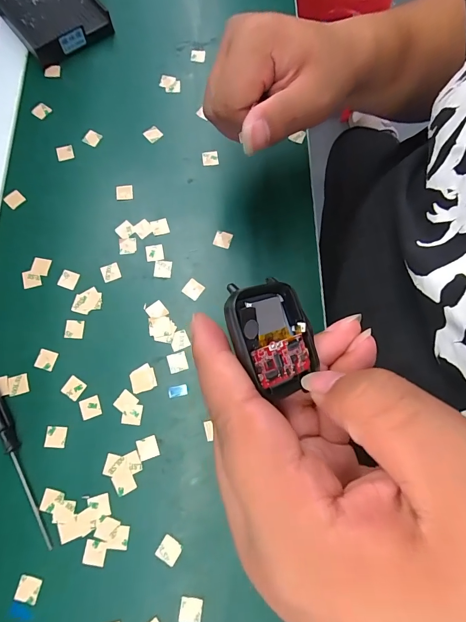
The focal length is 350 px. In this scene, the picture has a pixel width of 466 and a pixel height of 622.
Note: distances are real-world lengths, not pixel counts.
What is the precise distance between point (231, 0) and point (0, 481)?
60.5 centimetres

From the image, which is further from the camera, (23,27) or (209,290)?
(23,27)

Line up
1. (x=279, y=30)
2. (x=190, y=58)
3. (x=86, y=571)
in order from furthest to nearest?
(x=190, y=58), (x=86, y=571), (x=279, y=30)

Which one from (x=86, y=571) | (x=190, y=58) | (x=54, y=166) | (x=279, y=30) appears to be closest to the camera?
(x=279, y=30)

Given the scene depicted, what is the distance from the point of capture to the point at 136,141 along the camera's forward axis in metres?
0.337

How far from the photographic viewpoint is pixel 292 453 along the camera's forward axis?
0.345ft

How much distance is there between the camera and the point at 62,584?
0.255m

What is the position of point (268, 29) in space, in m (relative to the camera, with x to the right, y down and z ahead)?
(0.020, -0.162, 0.191)

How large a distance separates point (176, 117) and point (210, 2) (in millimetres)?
218

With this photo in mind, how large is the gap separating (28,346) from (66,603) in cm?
18.7

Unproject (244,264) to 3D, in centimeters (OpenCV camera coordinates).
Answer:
(1.0, -4.3, 31.6)

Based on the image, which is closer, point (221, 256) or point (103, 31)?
point (221, 256)

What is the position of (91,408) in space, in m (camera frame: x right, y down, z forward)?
(-0.115, 0.078, 0.281)

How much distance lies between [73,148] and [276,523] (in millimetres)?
361

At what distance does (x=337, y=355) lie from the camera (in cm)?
15.2

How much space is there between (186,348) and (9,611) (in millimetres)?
218

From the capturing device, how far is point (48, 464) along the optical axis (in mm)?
270

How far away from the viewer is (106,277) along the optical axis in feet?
1.000

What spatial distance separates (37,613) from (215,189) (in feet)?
1.176

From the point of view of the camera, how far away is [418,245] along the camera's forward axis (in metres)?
0.240

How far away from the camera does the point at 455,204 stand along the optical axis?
22.3 cm

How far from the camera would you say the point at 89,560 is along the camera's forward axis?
10.19 inches

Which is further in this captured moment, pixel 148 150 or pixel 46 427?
pixel 148 150
